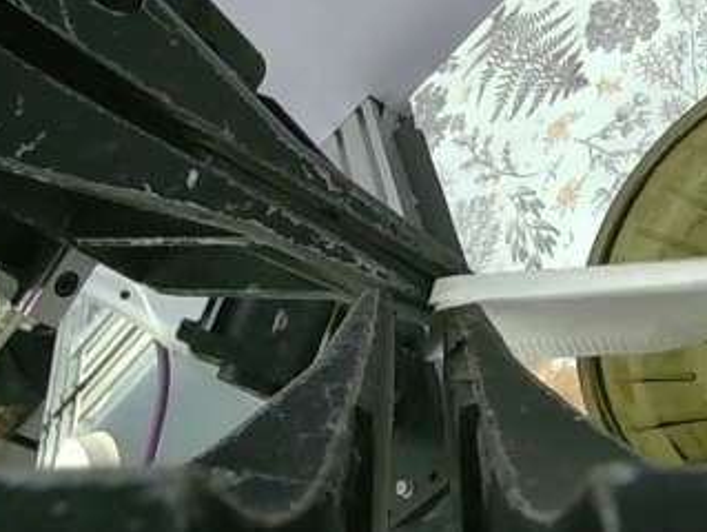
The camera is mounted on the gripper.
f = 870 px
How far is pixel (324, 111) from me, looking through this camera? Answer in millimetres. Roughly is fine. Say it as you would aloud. eight hundred five millimetres
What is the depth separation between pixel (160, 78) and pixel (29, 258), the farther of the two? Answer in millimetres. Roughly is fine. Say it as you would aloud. fifty millimetres
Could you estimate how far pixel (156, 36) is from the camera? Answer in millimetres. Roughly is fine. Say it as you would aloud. one hundred forty-six millimetres
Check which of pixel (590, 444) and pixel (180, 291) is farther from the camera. pixel (180, 291)
